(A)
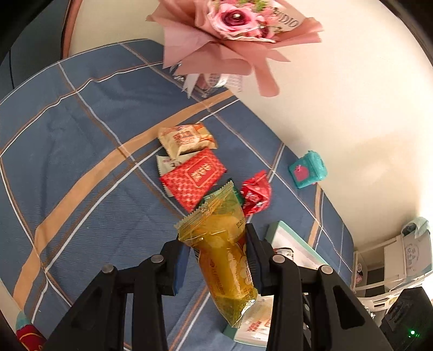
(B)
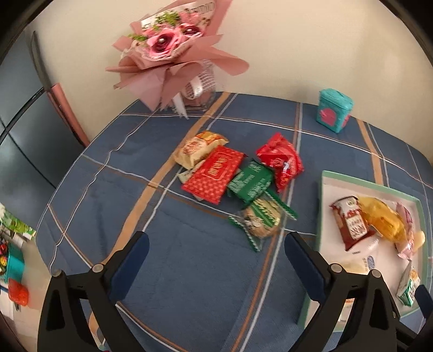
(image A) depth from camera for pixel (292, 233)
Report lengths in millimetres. Roughly 309 mm.
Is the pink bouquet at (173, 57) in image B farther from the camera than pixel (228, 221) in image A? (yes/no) Yes.
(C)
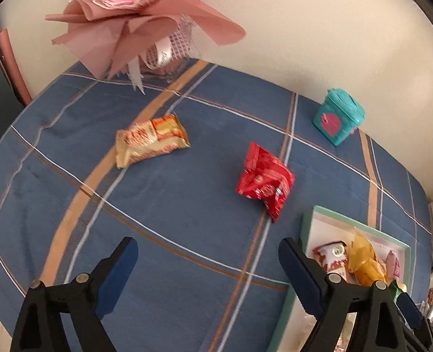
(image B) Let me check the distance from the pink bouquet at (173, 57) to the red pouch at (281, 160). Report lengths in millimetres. Roughly 282 mm.
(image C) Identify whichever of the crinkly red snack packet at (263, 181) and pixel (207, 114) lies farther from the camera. Pixel (207, 114).
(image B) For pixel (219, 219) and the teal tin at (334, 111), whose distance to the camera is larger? The teal tin at (334, 111).
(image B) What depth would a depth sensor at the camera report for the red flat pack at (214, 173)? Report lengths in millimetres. Roughly 261 mm.
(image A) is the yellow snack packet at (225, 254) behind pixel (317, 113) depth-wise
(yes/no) No.
